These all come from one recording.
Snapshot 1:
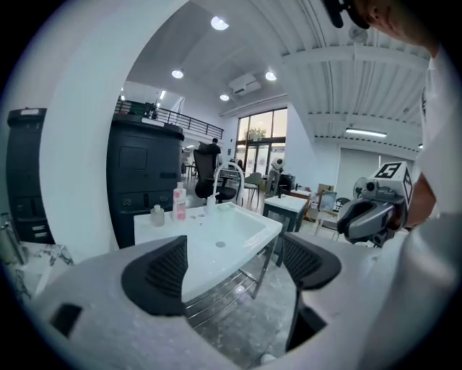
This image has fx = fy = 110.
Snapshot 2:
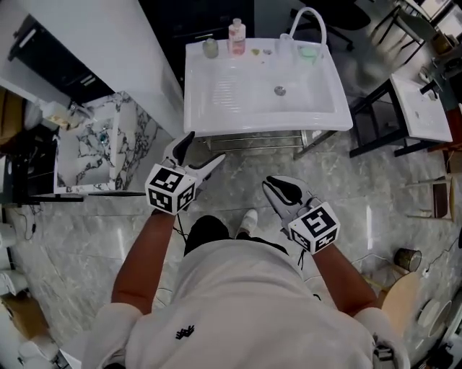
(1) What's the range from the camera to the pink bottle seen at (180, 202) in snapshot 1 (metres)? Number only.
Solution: 0.52
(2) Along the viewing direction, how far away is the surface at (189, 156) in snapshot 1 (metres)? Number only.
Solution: 5.48
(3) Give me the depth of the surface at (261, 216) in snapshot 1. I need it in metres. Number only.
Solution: 0.73
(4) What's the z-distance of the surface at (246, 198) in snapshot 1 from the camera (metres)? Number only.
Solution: 3.59
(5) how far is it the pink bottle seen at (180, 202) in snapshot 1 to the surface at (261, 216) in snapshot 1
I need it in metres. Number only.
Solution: 0.52
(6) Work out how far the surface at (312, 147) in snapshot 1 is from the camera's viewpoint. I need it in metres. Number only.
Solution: 3.81
